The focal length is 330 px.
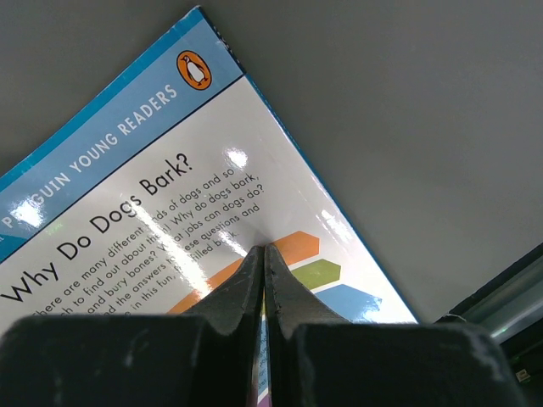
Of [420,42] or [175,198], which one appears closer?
[420,42]

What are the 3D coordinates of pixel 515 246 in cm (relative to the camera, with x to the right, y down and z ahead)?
(10.5, 1.7, 14.1)

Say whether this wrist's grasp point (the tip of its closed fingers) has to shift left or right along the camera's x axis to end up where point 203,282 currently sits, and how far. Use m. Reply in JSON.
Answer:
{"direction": "left", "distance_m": 0.028}

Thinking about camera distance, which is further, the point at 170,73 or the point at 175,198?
the point at 175,198

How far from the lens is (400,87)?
10.6 cm

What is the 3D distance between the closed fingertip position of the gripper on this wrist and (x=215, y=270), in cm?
2.5

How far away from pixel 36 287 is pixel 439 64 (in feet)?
0.601

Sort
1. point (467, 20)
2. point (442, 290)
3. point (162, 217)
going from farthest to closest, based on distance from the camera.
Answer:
point (442, 290) > point (162, 217) > point (467, 20)

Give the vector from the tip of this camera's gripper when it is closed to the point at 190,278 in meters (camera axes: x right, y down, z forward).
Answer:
(-0.034, 0.013, 0.005)

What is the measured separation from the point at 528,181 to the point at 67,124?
0.556ft

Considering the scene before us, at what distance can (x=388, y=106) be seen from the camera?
110mm

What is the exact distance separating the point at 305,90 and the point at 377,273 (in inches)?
3.61

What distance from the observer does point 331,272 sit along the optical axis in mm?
155

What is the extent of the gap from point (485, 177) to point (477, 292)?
68 mm

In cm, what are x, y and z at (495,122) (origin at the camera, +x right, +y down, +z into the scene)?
(7.5, -2.8, 11.1)

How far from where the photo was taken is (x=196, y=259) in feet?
0.491

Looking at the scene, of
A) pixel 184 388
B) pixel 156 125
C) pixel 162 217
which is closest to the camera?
pixel 184 388

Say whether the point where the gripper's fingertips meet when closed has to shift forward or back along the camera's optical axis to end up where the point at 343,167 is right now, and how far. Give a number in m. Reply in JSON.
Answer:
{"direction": "back", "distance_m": 0.025}

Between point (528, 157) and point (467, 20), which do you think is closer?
point (467, 20)

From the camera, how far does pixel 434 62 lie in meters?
0.101

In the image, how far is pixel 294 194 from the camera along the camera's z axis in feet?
0.434

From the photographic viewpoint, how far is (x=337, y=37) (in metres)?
0.099

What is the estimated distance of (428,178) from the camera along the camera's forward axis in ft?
0.409

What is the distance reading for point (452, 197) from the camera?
12.9 centimetres

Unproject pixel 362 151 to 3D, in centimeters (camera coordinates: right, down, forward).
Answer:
(3.3, -2.0, 12.0)

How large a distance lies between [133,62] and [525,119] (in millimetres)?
130

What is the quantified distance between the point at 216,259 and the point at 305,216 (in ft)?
0.147
